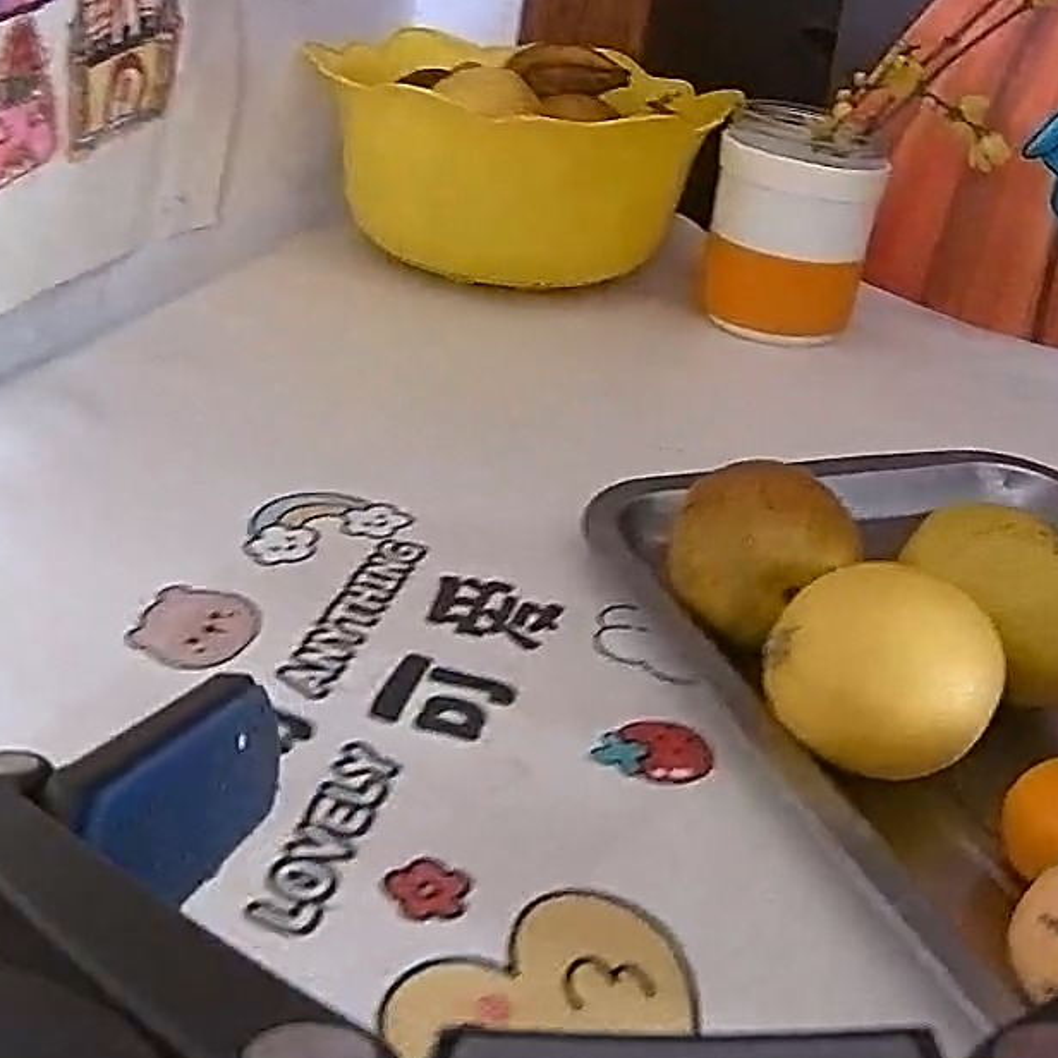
(1) Does the yellow pear at [888, 672] span less than 1 inch in width? Write 1 for yes and 0 for no.
Solution: 0
(2) Which horizontal direction in the frame leads the yellow bowl at [478, 200] to the orange at [1050, 811]?
Solution: Right
(3) would the yellow bowl at [478, 200] travel farther from the camera or closer to it on its way to the yellow pear at [888, 672]?
Solution: Closer
(4) To reach the yellow bowl at [478, 200] in this image, which way should the yellow pear at [888, 672] go vertically?
Solution: Up
(5) The orange at [1050, 811] is the target. Which way does the yellow pear at [888, 672] have to move in the image to reach it, right or left?
Solution: Right
(6) Is the yellow bowl at [478, 200] closer to the camera or farther from it than the orange at [1050, 811]?
Solution: Farther
(7) The yellow bowl at [478, 200] is the goal: which vertical direction on screen gets the orange at [1050, 811] there?
Solution: Up
